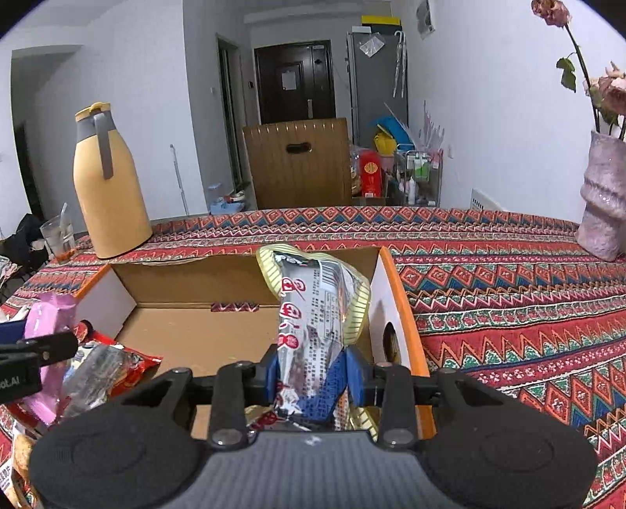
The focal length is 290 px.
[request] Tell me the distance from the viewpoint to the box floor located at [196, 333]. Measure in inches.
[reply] Maybe 11.4 in.
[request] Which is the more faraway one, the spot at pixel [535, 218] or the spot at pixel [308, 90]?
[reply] It would be the spot at pixel [308, 90].
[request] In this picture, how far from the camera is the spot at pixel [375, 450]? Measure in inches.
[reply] Maybe 2.0 in.
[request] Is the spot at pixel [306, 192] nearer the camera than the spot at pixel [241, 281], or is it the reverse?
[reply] That would be the spot at pixel [241, 281].
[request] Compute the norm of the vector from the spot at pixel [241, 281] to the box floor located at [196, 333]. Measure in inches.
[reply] About 2.9 in apart.
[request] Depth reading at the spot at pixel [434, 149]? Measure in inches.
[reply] Roughly 69.9 in.
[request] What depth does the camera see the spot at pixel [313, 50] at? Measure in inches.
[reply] 133.6 in from the camera.
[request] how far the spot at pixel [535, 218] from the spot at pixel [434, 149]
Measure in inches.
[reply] Best guess: 61.3 in.
